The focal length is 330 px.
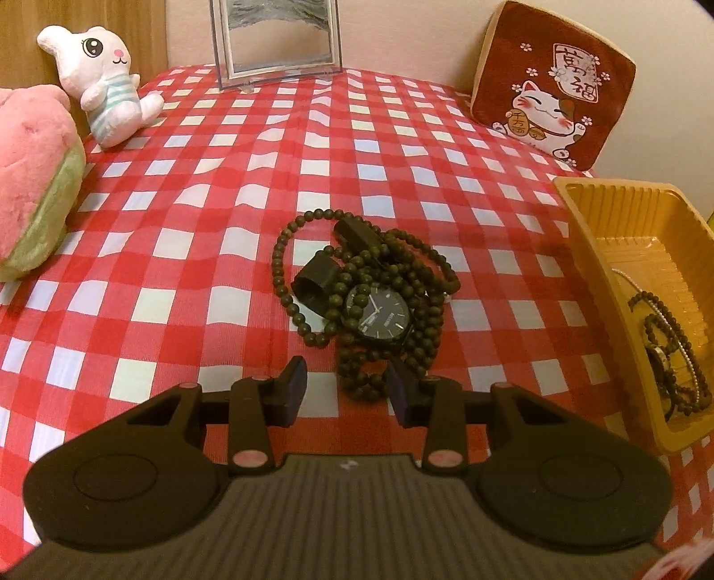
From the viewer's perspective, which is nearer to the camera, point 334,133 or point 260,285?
point 260,285

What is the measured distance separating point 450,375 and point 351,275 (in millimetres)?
89

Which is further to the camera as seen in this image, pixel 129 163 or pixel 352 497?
pixel 129 163

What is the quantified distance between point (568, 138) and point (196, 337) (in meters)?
0.561

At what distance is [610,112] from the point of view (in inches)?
13.59

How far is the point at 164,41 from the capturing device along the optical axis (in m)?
0.449

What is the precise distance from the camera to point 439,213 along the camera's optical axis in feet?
0.965

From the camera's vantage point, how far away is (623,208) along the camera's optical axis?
0.900 feet

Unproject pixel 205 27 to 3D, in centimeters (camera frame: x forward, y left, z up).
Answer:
(45.7, 27.5, 49.1)

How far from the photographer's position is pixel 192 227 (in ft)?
0.791

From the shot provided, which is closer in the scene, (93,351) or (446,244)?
(93,351)

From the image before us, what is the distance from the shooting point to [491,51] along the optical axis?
0.373m

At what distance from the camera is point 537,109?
0.402m

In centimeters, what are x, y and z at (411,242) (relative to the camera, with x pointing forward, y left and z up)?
(25.9, -5.0, 3.2)

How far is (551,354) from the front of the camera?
21.4 cm

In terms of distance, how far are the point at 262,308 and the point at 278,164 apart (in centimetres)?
16.4

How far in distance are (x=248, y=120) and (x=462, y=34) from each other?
18.02 inches

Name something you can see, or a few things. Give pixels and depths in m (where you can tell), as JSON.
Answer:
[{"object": "black watch", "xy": [379, 316], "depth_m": 0.195}, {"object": "white rabbit toy", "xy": [107, 84], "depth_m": 0.243}, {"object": "red-and-white checked cloth", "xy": [179, 250], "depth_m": 0.225}, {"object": "yellow tray", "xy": [593, 232]}]
